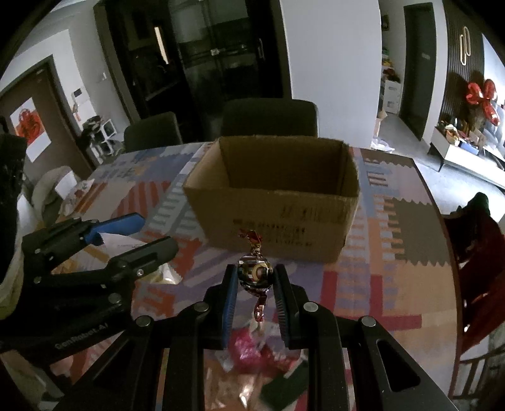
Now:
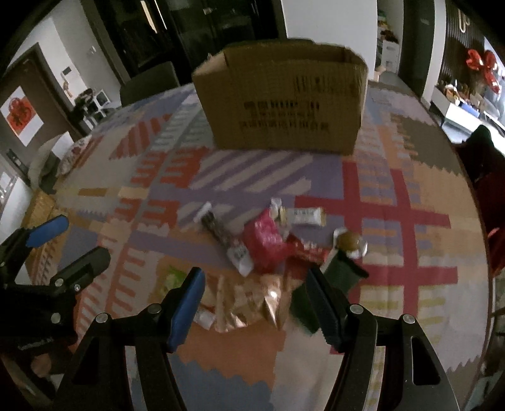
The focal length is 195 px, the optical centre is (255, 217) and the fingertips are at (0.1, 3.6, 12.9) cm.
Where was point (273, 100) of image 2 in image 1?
[260, 222]
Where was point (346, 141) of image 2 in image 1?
[329, 256]
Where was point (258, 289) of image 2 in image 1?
[235, 387]
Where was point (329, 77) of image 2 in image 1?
[317, 208]
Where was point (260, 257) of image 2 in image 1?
[238, 363]
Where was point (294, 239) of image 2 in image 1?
[267, 350]
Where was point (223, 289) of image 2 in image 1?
[210, 379]
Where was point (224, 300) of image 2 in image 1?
[211, 387]
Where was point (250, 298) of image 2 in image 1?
[229, 391]
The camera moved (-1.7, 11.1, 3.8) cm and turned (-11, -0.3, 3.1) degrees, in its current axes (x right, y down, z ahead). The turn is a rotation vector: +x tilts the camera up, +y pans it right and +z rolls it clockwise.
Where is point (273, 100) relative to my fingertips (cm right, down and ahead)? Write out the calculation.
Same point in image 1: (260, 222)
Lens distortion: too large to triangulate
Estimated depth ≈ 22.3 cm
Right of the camera ≈ 2.4 cm
Down from the camera ≈ -15.4 cm
From the fingertips = (right, down, depth) - fingertips = (2.4, -15.4, 22.3) - (0.1, 3.6, 12.9) = (2.3, -19.0, 9.4) cm
If I closed now, would that point be between the fingertips? no
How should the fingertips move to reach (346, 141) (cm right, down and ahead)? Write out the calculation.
Same point in image 1: (329, 256)
Lens distortion: too large to triangulate
Estimated depth ≈ 25.3 cm
Right of the camera ≈ 13.5 cm
Down from the camera ≈ -11.3 cm
From the fingertips = (right, down, depth) - fingertips = (13.5, -11.3, 25.3) - (0.1, 3.6, 12.9) = (13.4, -14.9, 12.4) cm
If I closed now, would that point be between the fingertips? no
